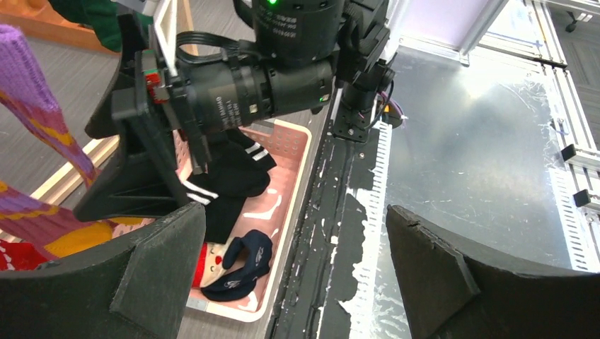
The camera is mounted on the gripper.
For pixel (262, 80) versus pixel (259, 17), the deeper object is pixel (262, 80).
Relative to the camera, pixel (555, 182) sits at a depth of 61.1 centimeters.
Taking depth into account, pixel (191, 83) and pixel (191, 256) are 12.3 centimeters apart.
The camera is separated from pixel (518, 129) by 67.8 centimeters.
